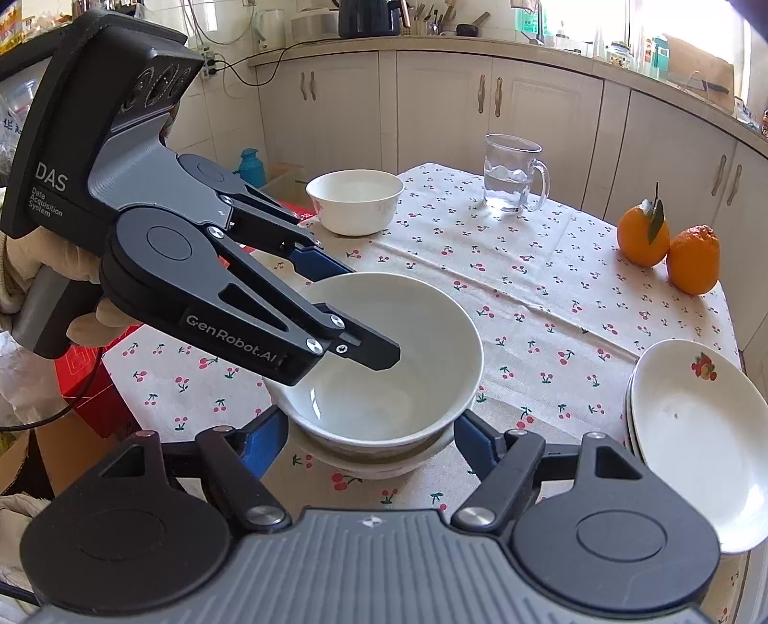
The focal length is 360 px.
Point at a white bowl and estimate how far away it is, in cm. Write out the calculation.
Position in the image: (364, 191)
Endpoints: (313, 205), (397, 201)
Apparent span = √((397 - 313)² + (205 - 201)²) = 84 px
True span ≈ 9.0 cm
Depth = focal length × true span / apparent span = 360 × 9.0 / 84 = 38.6 cm
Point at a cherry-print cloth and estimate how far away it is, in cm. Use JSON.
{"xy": [564, 315], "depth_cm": 30.1}
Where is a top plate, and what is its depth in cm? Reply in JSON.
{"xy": [676, 382], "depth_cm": 21.3}
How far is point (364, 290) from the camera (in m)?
0.184
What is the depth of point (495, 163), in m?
0.415
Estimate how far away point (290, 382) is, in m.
0.126
